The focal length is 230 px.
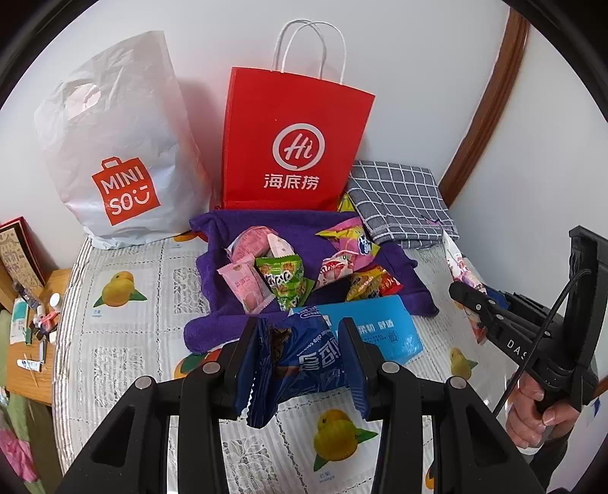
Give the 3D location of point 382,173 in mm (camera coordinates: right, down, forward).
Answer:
(204, -222, 519)

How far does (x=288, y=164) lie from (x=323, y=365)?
32.3cm

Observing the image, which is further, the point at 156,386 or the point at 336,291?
the point at 336,291

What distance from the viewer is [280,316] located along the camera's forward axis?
10.28 inches

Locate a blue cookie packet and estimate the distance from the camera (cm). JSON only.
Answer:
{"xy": [304, 361], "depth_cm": 10.3}

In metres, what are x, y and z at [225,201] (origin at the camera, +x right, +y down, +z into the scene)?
(-0.123, -0.103, 0.370)

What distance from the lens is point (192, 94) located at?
0.286 meters

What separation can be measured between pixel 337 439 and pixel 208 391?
0.221 metres

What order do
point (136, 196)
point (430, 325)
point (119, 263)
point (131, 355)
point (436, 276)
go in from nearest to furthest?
point (131, 355) → point (136, 196) → point (119, 263) → point (430, 325) → point (436, 276)

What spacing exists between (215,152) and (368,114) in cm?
28.6

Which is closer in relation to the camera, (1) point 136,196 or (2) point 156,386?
(2) point 156,386

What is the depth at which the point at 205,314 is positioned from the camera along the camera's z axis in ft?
0.913

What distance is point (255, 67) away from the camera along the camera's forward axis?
0.282m

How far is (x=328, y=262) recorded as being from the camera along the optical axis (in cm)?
34.8

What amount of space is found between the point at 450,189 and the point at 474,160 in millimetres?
136

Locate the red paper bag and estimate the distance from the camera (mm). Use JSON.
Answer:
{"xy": [293, 141], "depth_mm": 318}

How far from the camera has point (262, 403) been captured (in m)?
0.092

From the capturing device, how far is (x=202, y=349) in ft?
0.788

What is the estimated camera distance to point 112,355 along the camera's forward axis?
19.8cm
